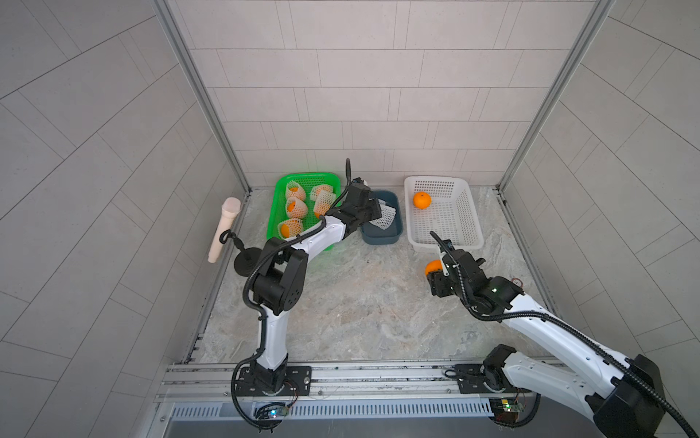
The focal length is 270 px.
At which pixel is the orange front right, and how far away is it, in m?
(422, 200), 1.122 m
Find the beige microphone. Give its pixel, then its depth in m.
(230, 206), 0.763 m
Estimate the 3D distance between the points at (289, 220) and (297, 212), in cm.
6.0
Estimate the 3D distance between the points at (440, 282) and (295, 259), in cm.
40.5
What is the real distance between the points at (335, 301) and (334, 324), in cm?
7.4
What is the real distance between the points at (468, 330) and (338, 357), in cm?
40.5
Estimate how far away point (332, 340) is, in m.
0.814
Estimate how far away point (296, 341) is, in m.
0.811
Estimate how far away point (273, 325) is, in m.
0.561
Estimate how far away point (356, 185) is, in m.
0.762
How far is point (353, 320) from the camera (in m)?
0.852
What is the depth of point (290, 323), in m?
0.844
